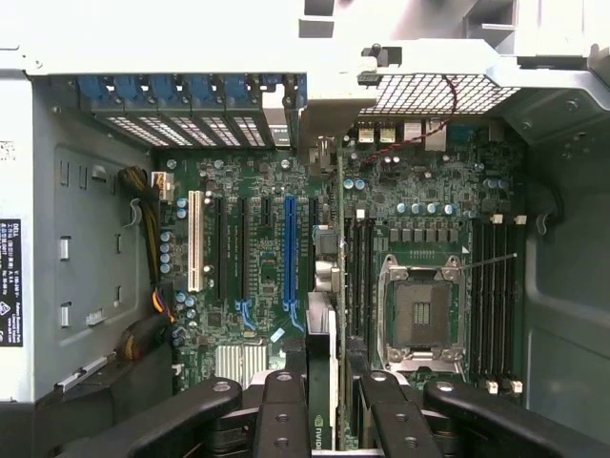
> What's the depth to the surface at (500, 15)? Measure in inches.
approx. 12.4 inches
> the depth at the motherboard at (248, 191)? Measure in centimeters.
approx. 32.7 centimeters
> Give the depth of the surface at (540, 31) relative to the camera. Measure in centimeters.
approx. 34.7 centimeters
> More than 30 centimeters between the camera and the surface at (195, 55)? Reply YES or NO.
NO
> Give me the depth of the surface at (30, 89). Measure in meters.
approx. 0.184 meters
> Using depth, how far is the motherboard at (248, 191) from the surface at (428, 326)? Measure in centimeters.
approx. 19.6 centimeters
